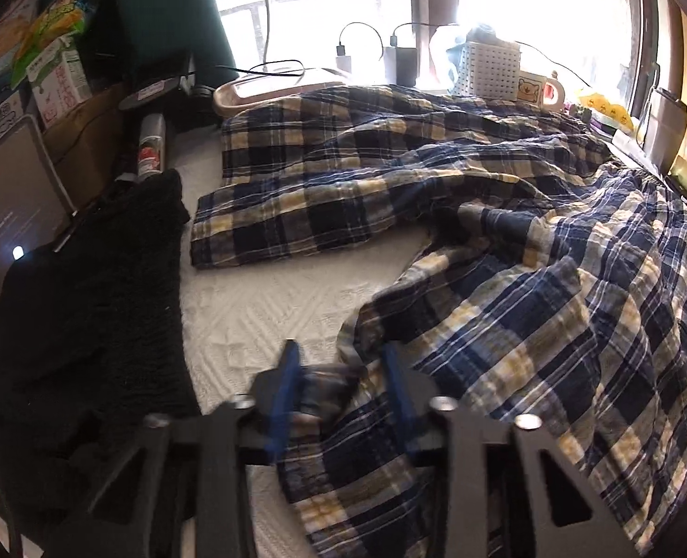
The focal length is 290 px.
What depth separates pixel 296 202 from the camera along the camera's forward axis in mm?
162

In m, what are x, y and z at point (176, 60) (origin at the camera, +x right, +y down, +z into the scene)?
(-0.215, -0.283, 0.238)

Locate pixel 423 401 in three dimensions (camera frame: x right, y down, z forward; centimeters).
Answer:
(2.4, 3.7, 7.8)

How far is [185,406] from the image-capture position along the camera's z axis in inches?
4.30

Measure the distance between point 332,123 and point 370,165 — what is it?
0.064 meters

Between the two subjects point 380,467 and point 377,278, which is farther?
point 377,278

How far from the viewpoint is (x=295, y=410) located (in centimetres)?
9.9

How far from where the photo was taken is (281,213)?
0.162 metres

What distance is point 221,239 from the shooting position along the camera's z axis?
0.544ft

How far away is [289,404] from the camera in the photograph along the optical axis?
0.286 feet

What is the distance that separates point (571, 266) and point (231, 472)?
0.463 feet

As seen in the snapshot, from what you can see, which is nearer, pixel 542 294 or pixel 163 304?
pixel 542 294

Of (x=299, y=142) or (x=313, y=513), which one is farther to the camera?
(x=299, y=142)

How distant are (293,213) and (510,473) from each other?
0.521ft

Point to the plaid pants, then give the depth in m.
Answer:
[484, 229], 0.133 m

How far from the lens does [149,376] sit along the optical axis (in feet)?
0.361

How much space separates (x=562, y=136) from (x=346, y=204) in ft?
0.861

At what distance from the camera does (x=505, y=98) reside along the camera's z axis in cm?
31.4
